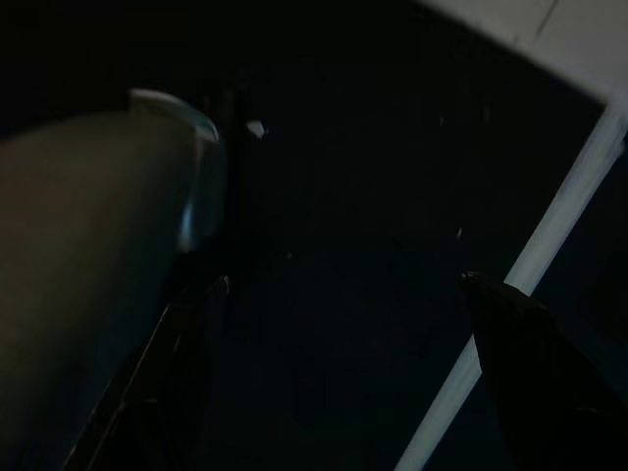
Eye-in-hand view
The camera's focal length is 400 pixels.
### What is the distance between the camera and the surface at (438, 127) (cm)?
From the lens, the surface at (438, 127) is about 59.4 cm away.

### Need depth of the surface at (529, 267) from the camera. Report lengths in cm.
The distance from the camera to the surface at (529, 267) is 65.0 cm.

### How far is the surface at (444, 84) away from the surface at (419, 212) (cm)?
The surface at (444, 84) and the surface at (419, 212) are 19.5 cm apart.

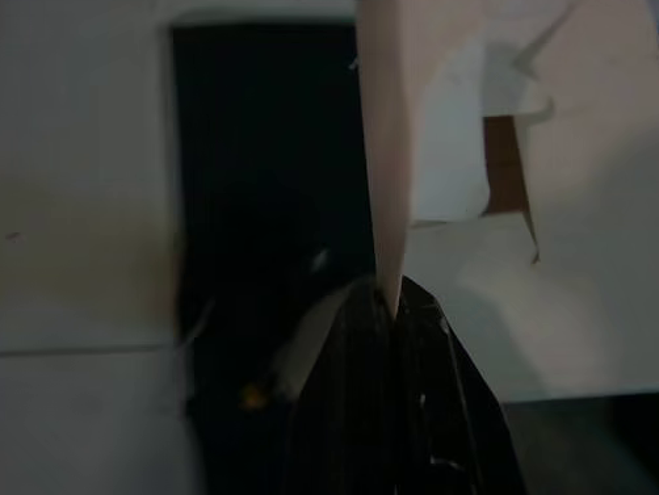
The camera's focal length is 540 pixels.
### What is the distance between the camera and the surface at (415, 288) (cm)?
From the lens, the surface at (415, 288) is about 8.8 cm away.

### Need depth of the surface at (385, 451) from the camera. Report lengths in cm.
The distance from the camera to the surface at (385, 451) is 7.0 cm.

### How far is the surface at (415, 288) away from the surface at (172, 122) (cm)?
The surface at (415, 288) and the surface at (172, 122) are 37.8 cm apart.

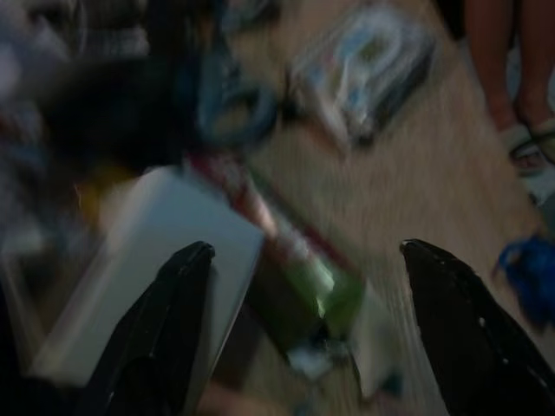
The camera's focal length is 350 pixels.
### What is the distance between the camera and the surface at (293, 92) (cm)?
From the lens, the surface at (293, 92) is about 24.3 cm away.

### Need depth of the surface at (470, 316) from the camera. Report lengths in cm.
The distance from the camera to the surface at (470, 316) is 7.4 cm.

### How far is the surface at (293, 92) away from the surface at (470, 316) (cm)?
The surface at (293, 92) and the surface at (470, 316) are 19.9 cm apart.

